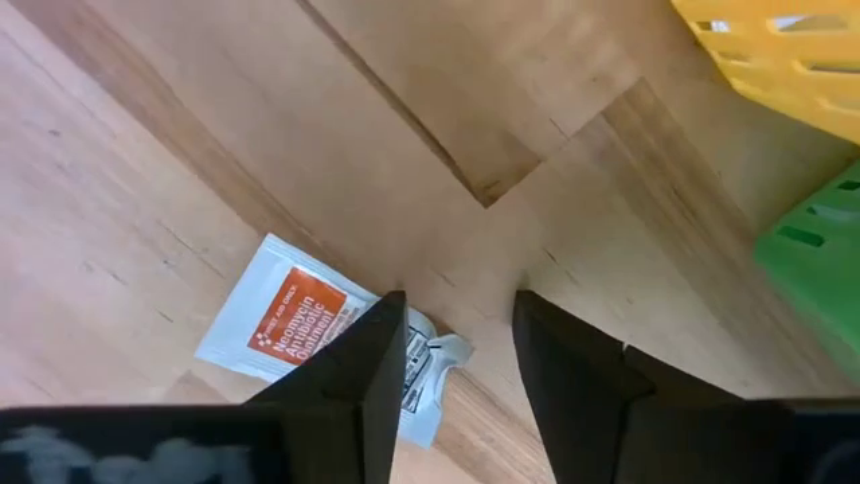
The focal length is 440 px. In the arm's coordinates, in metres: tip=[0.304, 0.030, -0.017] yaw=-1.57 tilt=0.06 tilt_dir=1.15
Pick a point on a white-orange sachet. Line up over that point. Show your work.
White-orange sachet: pixel (290, 323)
Spot straight below the gripper: (471, 316)
Gap right in the picture ~ -0.044 m
Gap up in the picture ~ 0.000 m
Picture right, in the arm's axes = (cos(yaw), sin(yaw)) = (cos(-1.57), sin(-1.57)) = (0.001, -1.000)
Picture up, in the arm's axes = (-sin(yaw), cos(yaw)) = (1.000, 0.001)
Move = gap right * picture right + gap up * picture up = -0.044 * (0.001, -1.000) + 0.000 * (1.000, 0.001) = (0.000, 0.044) m
Target = tip + move = (0.304, 0.030) + (0.000, 0.044) = (0.304, 0.074) m
Distance to move = sqrt(0.000**2 + 0.044**2) = 0.044 m
Lined up before moving (within 0.02 m)? 0.044 >= 0.02, so no
